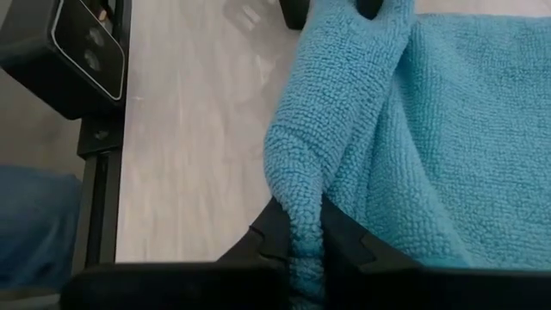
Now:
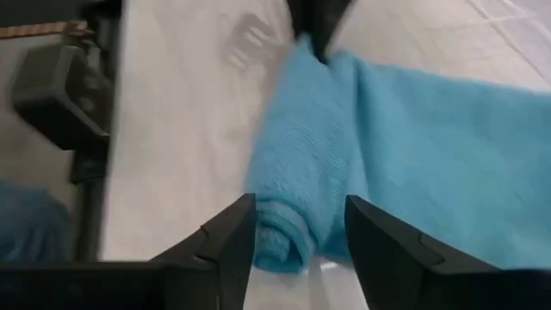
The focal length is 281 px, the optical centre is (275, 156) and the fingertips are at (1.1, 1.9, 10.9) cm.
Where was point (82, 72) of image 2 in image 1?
[81, 25]
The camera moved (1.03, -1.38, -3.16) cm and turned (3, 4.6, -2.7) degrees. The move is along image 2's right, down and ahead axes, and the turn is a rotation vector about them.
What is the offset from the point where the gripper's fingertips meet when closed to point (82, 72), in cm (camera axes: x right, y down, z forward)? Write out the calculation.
Same point in image 1: (81, 25)
Lens distortion: small
Corrected for the turn = (81, 25) rotated by (-3, -4.6, 2.7) degrees = (58, 26)
Parallax in y = 26 − 72 = -46 px
Pixels from centre = 26 − 156 = -130 px
Depth = (focal length × move down − pixels from centre × move ahead) / parallax = (281 × (-1.38) − (-130) × (-3.16)) / (-46) = (-387.78 − 410.8) / (-46) = -798.58 / (-46) = 17.4 cm
Right of the camera = (x − centre x) × depth / focal length = (82 − 275) × 17.4 / 281 = -12.0 cm
Down from the camera = (y − centre y) × depth / focal length = (72 − 156) × 17.4 / 281 = -5.2 cm
Offset = (right, down, depth) − fingertips = (-12.0, -5.2, 17.4) − (1.1, 1.9, 10.9) = (-13.1, -7.1, 6.5) cm
If I closed now, would that point be between the fingertips? no
